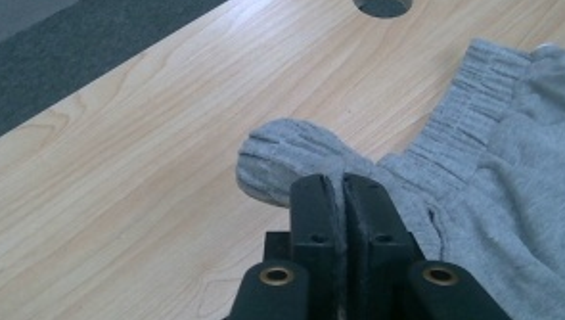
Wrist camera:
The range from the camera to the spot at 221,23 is 33.7 cm.
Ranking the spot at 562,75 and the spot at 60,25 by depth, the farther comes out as the spot at 60,25.
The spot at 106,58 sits 113.8 cm from the camera.
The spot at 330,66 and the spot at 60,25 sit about 115.8 cm from each other.
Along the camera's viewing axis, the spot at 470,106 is 28.1 cm out.
